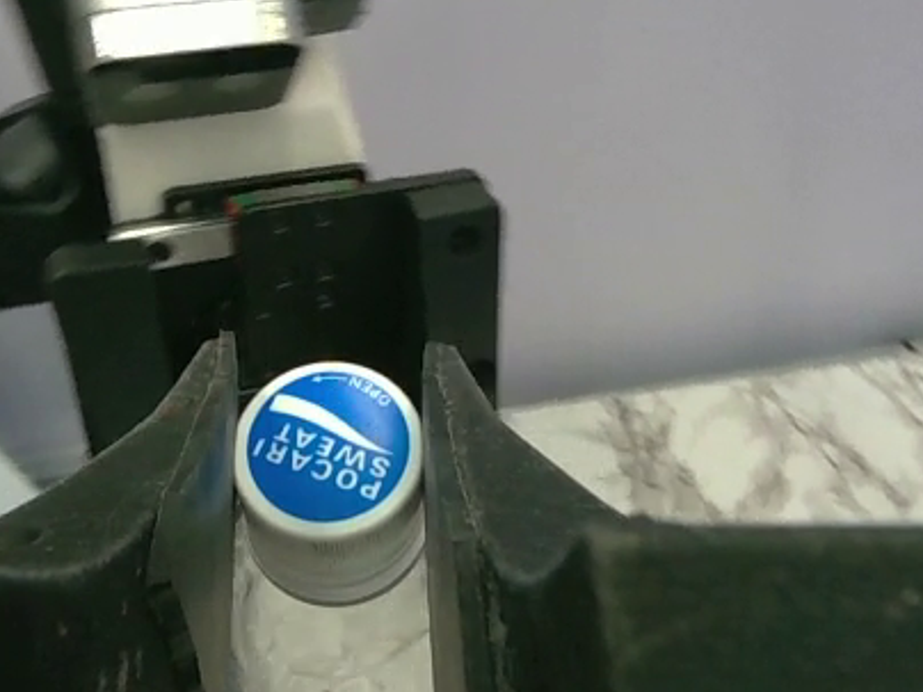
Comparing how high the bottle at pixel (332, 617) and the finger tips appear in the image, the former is lower.
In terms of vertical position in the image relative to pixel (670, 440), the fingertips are further up.
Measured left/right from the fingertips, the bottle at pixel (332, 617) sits 0.2 cm left.
